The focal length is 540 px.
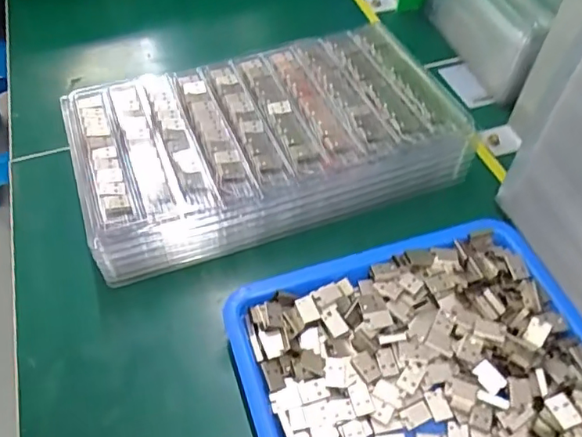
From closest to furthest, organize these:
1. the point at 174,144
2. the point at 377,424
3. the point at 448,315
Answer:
the point at 377,424
the point at 448,315
the point at 174,144

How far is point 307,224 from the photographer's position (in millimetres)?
414

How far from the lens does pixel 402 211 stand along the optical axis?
1.453 ft

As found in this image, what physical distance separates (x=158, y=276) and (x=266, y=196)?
0.10m

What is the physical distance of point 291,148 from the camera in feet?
1.31

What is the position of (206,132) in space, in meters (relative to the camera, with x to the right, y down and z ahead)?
(-0.064, -0.065, 0.405)

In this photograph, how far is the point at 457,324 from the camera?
0.35 meters

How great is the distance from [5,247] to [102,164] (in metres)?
1.14

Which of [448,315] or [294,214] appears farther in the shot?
[294,214]

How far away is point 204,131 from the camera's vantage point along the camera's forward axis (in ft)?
1.33

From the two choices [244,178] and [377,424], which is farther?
[244,178]

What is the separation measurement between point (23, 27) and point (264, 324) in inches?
22.27

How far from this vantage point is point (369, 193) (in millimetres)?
416

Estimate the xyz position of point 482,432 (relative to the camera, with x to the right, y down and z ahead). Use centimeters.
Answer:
(11.1, 12.5, 32.2)

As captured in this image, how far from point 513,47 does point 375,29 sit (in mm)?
120

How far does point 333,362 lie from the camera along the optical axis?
333 mm

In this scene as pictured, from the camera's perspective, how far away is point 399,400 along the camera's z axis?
1.084ft

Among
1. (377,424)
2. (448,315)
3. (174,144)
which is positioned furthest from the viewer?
(174,144)

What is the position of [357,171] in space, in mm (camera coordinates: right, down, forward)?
(48, -34, 393)

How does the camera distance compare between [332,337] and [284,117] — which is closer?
[332,337]

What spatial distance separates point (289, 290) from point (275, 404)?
75 mm

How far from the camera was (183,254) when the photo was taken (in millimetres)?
387

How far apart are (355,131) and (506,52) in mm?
184
